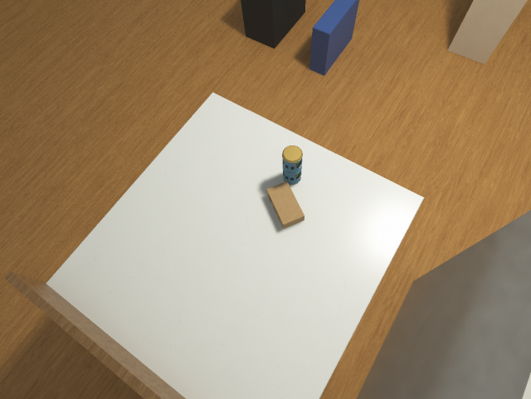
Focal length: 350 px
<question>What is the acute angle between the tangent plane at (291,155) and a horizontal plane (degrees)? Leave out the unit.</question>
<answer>0</answer>
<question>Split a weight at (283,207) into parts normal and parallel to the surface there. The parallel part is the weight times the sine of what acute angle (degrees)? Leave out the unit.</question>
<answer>0</answer>
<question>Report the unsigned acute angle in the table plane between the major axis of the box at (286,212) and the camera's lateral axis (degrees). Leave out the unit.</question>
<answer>67</answer>
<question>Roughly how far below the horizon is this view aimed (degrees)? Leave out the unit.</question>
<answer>65</answer>
